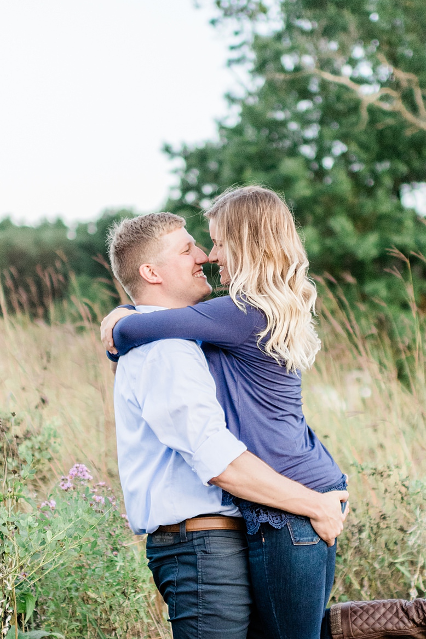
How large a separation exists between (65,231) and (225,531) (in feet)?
60.2

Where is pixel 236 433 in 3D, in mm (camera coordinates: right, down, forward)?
(58, 281, 2249)

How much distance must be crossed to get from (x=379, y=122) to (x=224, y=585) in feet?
45.1

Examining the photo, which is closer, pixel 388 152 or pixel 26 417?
pixel 26 417

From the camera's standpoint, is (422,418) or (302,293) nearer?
(302,293)

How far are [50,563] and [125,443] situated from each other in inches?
17.6

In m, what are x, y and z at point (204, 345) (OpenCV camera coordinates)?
(-0.02, 0.07, 2.34)

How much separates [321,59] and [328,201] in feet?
8.64

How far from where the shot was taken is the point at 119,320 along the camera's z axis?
2.29 meters

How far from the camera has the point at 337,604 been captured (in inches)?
101

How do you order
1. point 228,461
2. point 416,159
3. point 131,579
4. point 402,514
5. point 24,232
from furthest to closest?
1. point 24,232
2. point 416,159
3. point 402,514
4. point 131,579
5. point 228,461

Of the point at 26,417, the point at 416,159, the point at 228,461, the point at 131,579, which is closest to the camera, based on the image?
the point at 228,461

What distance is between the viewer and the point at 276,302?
7.35ft

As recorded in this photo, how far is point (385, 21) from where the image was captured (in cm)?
1593

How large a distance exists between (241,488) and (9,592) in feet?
2.37

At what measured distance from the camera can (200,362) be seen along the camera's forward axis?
7.17ft

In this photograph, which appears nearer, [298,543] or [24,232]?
[298,543]

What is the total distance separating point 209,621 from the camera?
2.11 meters

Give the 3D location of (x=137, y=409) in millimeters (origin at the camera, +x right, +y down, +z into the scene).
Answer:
(-183, 220, 2241)

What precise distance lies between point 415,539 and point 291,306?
58.7 inches

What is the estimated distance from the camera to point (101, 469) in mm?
3851

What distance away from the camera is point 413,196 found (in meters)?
15.9

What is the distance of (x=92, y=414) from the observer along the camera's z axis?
4.33 m
